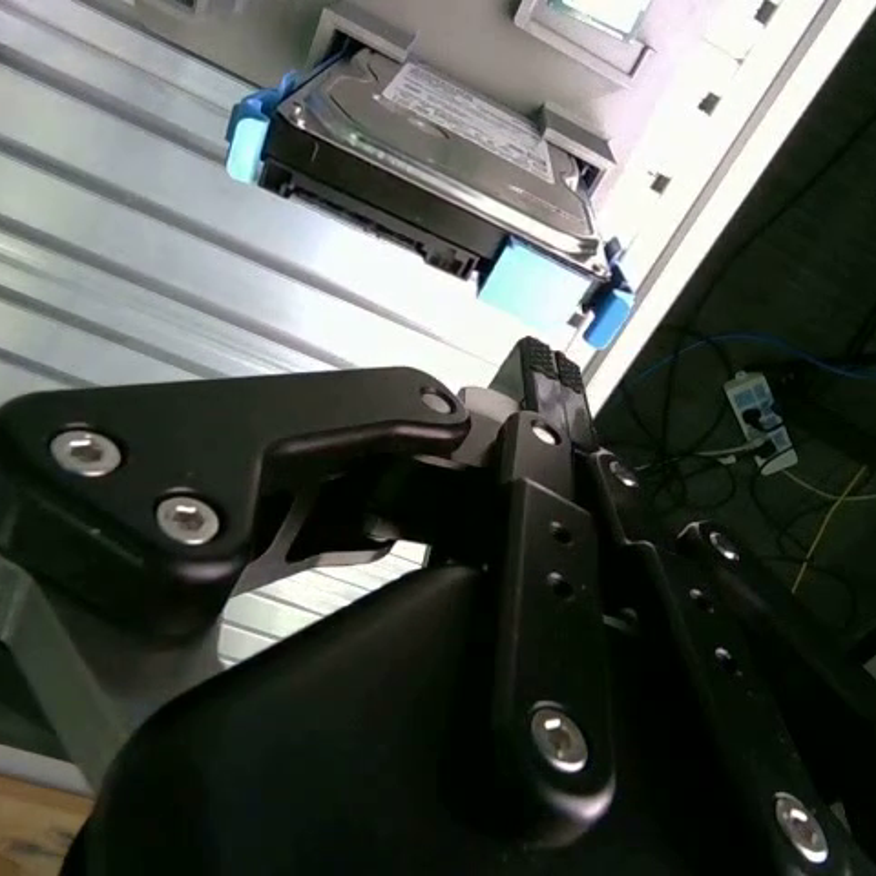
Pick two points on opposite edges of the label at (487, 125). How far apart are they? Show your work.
True size ≈ 6.1 cm
Edges: (395, 77), (548, 157)
Size in pixels = √((548 − 395)² + (157 − 77)²) = 173 px
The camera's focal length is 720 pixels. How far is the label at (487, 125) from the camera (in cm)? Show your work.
Distance from the camera = focal length × true size ÷ size in pixels = 720 × 6.1 ÷ 173 = 25.4 cm
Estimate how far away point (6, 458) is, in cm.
6.8
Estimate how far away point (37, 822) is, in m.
1.27
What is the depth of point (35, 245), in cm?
36.3
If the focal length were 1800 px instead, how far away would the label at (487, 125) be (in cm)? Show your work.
Distance from the camera = focal length × true size ÷ size in pixels = 1800 × 6.1 ÷ 173 = 63.5 cm
